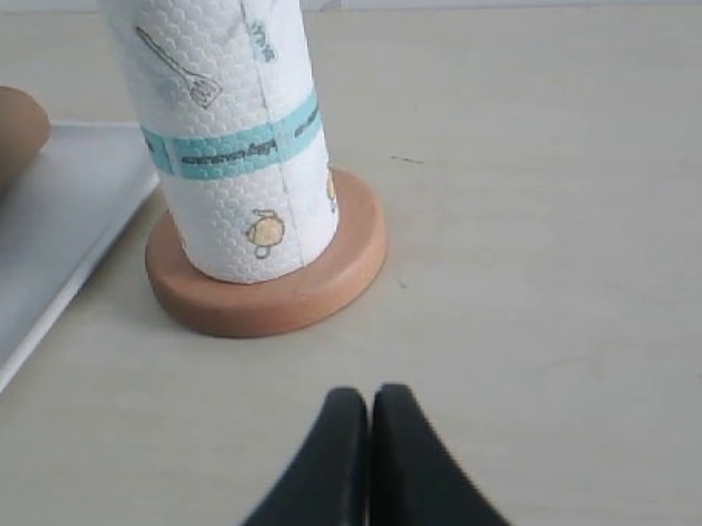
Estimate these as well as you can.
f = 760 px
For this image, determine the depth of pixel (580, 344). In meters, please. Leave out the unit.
0.343
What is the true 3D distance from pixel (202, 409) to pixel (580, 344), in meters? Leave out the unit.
0.172
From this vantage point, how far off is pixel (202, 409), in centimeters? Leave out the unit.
34.3
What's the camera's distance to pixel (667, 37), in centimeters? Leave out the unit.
56.4
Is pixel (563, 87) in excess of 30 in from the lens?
nope
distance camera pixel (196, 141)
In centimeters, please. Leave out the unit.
31.8
